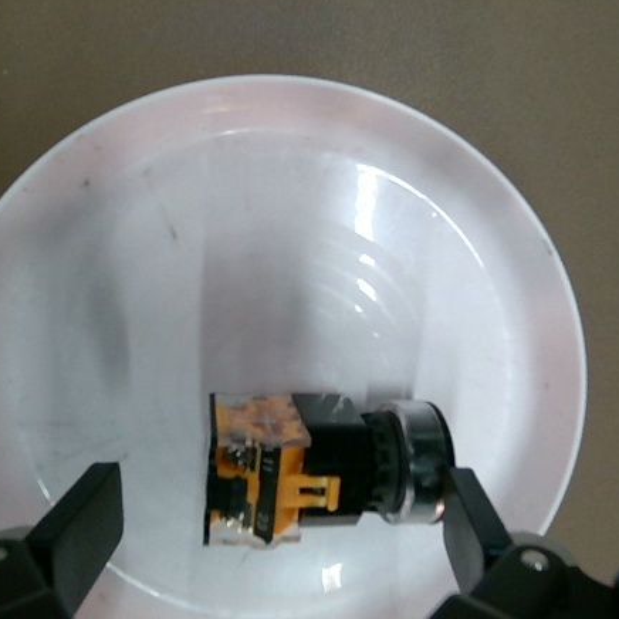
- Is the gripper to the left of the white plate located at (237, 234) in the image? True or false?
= false
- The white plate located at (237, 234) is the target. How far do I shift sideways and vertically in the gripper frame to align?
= 0.015 m left; 0.073 m up
